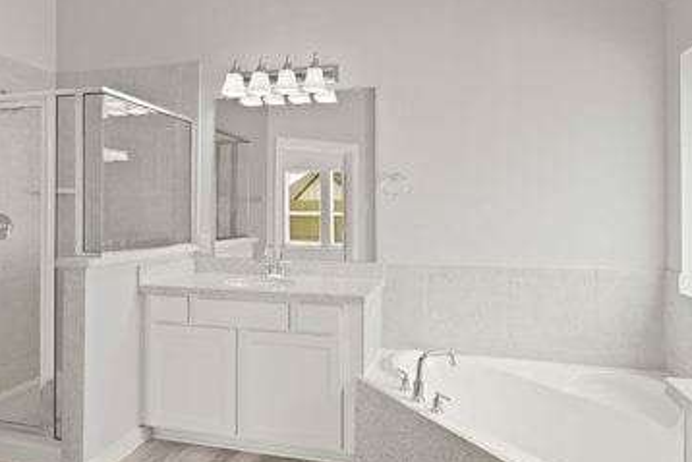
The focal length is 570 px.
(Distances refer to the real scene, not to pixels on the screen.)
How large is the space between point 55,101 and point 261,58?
1200 mm

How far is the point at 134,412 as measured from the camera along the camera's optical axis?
9.44 ft

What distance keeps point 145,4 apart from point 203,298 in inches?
78.9

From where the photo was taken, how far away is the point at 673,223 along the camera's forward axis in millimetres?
2824

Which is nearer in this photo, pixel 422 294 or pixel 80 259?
pixel 80 259

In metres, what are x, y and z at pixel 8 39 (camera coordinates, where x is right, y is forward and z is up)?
(-2.05, 3.30, 1.17)

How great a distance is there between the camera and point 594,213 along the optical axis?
2971 millimetres

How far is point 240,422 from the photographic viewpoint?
2796 millimetres

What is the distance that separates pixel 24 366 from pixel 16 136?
1137 millimetres

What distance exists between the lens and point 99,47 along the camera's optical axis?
3.60 meters

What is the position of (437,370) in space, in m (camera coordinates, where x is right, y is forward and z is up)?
(0.44, 2.81, -0.67)

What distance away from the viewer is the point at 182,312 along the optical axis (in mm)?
2865

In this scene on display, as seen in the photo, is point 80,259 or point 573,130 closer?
point 80,259

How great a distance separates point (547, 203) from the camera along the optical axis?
3015mm

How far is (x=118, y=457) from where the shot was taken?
8.97 feet

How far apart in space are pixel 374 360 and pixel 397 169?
1.05 meters

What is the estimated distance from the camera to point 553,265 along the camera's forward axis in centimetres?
303

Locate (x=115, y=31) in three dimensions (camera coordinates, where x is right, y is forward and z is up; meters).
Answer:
(-1.52, 3.58, 1.31)

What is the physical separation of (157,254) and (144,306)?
0.97 ft

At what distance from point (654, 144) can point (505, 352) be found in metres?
1.30

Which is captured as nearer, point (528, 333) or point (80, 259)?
point (80, 259)
